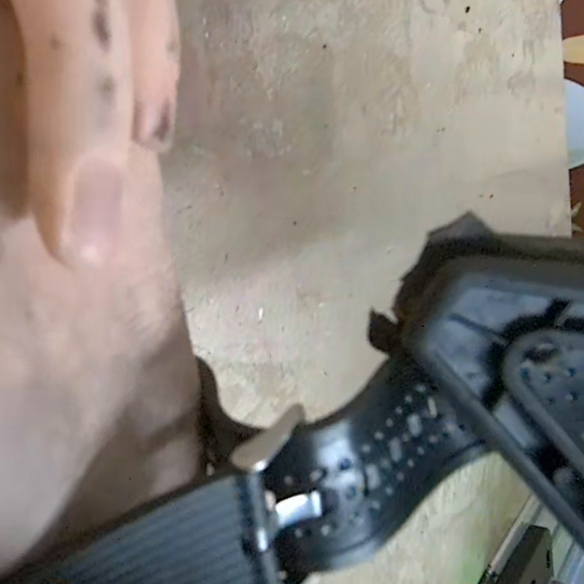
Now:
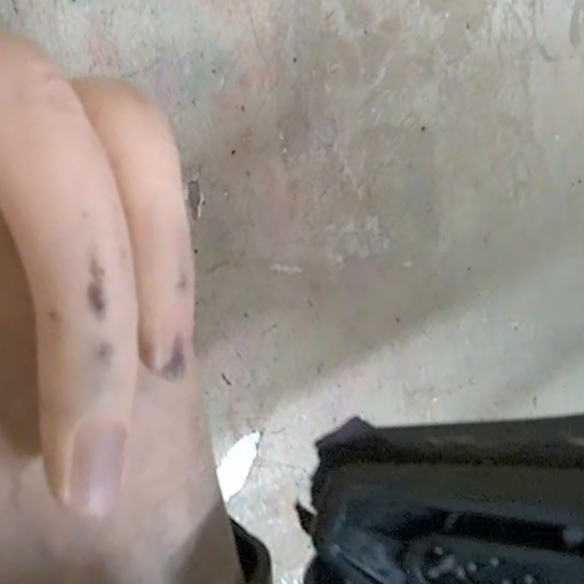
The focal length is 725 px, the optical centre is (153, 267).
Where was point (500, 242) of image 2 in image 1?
[381, 170]
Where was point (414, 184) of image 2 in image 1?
[315, 97]
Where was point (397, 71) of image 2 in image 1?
out of view
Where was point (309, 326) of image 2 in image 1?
[219, 213]
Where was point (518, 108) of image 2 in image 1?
[401, 49]
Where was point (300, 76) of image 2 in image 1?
out of view
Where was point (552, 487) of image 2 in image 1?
moved
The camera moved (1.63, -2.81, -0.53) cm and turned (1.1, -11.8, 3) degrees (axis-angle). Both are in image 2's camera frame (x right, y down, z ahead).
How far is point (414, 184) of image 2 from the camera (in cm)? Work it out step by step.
In image 1: (315, 97)
Lens distortion: small, but non-square pixels can throw off triangulation
Depth ≈ 23.5 cm
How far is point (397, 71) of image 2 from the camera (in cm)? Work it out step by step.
In image 1: out of view, so can't triangulate
Depth ≈ 23.3 cm
